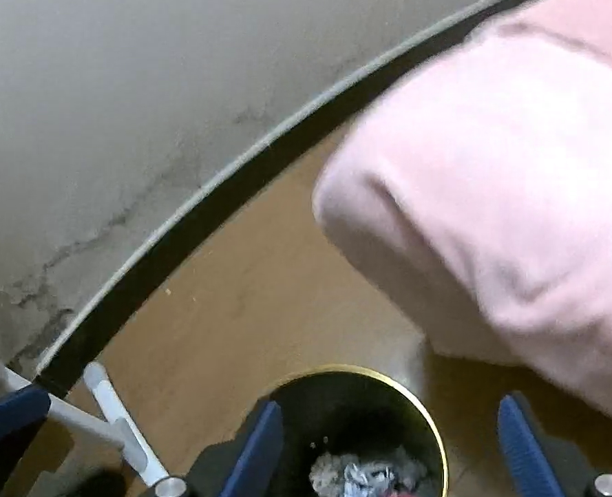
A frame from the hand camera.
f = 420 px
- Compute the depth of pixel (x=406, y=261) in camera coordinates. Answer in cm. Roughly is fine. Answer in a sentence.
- The estimated depth of pixel (x=406, y=261) from the camera is 35 cm.
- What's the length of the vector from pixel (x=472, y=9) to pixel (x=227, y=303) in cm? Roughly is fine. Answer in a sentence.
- The 3D distance between pixel (x=472, y=9) and pixel (x=227, y=303) comes to 131 cm.
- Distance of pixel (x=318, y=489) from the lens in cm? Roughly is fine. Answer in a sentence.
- Pixel (x=318, y=489) sits 55 cm from the camera.
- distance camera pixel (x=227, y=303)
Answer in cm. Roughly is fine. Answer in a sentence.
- The distance between the lens and pixel (x=227, y=303) is 89 cm.
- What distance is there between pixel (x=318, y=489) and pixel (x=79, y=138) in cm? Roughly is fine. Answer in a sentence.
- The distance of pixel (x=318, y=489) from pixel (x=79, y=138) is about 76 cm.
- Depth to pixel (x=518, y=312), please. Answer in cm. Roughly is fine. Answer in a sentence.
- The image puts pixel (x=518, y=312) at a depth of 27 cm.
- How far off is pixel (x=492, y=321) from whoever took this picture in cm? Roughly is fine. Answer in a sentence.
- Pixel (x=492, y=321) sits 28 cm from the camera.
